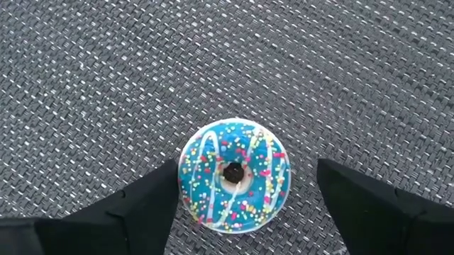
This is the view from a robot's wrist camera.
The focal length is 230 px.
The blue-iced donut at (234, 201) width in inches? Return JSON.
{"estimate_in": 1.8}
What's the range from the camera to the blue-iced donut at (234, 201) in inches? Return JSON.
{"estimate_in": 3.6}
